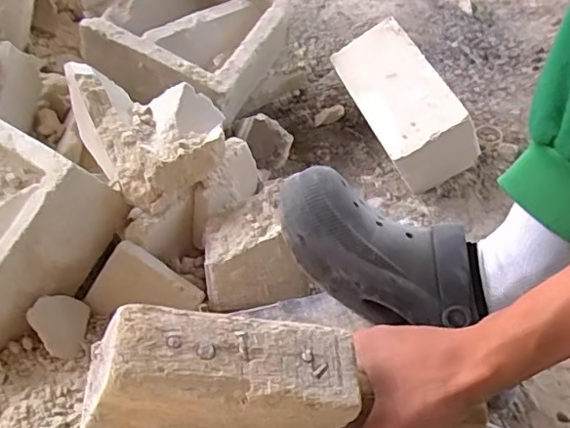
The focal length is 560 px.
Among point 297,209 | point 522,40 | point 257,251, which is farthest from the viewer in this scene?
point 522,40

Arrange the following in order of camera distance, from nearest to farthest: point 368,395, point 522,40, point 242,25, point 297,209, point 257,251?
point 368,395, point 297,209, point 257,251, point 242,25, point 522,40

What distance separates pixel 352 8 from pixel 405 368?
0.75 metres

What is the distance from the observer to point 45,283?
53.3 centimetres

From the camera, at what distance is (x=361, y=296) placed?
46.4 centimetres

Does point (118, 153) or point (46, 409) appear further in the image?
point (118, 153)

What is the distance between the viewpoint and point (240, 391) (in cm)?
28.7

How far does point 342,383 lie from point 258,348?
0.05 meters

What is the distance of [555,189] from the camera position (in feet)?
1.35

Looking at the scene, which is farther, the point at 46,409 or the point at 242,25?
the point at 242,25

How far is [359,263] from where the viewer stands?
453 mm

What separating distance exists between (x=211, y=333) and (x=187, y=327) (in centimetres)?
1.3

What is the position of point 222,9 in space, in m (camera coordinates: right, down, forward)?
(-0.081, -0.263, 0.714)

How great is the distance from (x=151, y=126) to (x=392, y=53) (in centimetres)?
32.5

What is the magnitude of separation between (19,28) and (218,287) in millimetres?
537

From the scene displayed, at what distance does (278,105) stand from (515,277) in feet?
1.55

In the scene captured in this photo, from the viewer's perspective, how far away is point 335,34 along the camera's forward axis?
0.90 m

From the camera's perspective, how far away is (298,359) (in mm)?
307

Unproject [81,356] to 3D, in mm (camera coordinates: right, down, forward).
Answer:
(-191, 133, 521)

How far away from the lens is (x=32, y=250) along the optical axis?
1.669 ft

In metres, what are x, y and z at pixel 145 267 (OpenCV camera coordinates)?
(-0.134, 0.051, 0.537)

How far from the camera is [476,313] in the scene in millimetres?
448

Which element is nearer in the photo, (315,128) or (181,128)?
(181,128)
